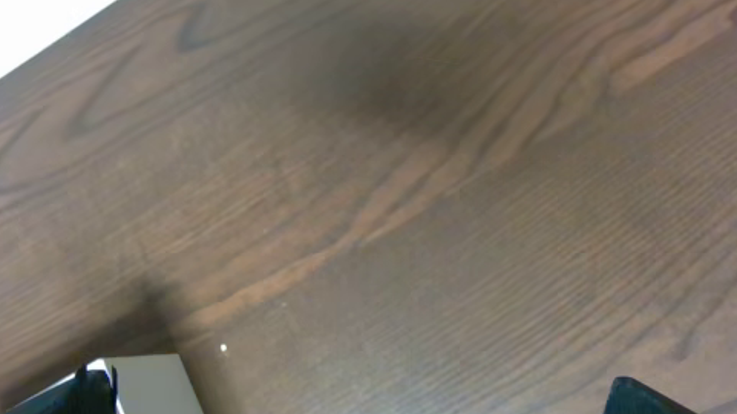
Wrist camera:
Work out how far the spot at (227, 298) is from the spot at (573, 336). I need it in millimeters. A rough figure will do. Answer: 265 mm
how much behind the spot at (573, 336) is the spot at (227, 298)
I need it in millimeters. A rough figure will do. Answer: 55 mm
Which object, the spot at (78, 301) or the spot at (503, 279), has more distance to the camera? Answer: The spot at (78, 301)
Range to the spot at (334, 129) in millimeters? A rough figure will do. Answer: 420 mm
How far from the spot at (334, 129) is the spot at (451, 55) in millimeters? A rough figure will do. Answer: 113 mm
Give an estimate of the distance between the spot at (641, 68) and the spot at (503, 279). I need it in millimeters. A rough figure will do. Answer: 192 mm
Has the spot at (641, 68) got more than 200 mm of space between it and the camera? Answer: Yes
